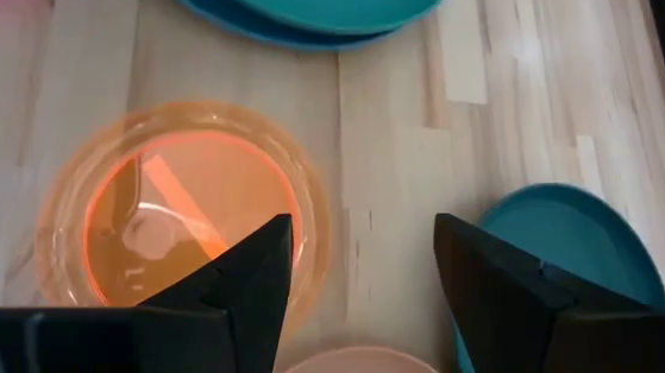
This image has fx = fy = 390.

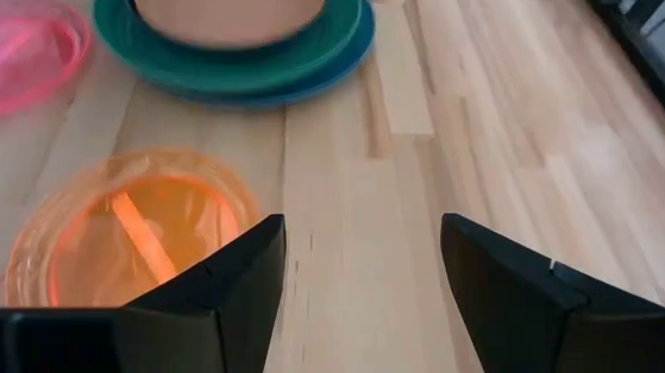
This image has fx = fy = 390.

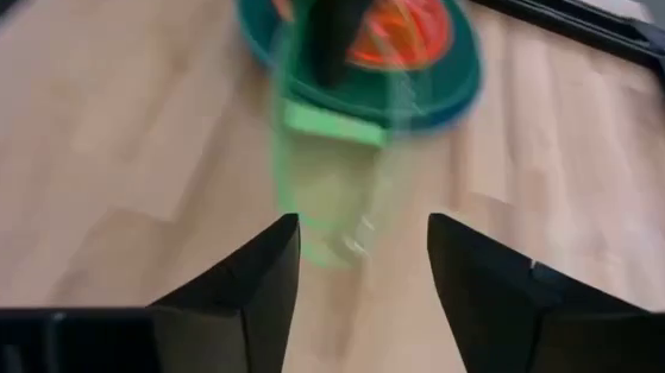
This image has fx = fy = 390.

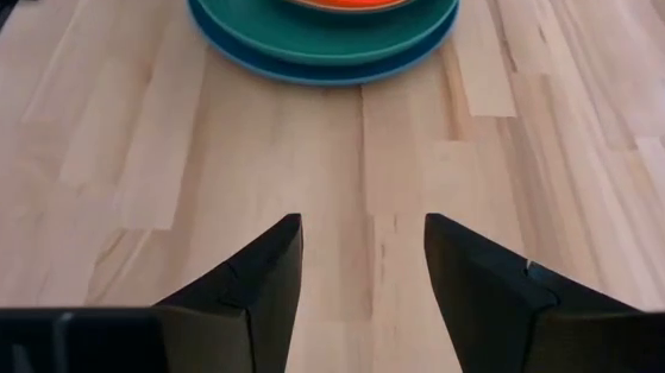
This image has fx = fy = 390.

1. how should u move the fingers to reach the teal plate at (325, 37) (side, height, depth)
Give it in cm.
Left by 1.9cm, up by 3.9cm, forward by 25.9cm.
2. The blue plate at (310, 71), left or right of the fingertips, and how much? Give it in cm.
Left by 3.0cm.
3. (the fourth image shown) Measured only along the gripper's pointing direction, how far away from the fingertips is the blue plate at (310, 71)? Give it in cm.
Roughly 23.0cm.
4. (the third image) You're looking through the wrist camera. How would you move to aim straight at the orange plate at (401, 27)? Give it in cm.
Right by 5.8cm, up by 4.6cm.
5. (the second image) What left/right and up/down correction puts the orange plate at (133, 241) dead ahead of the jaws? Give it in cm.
Left by 15.1cm, down by 9.1cm.
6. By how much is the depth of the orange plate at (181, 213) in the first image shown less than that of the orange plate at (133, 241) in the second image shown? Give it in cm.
3.8cm.
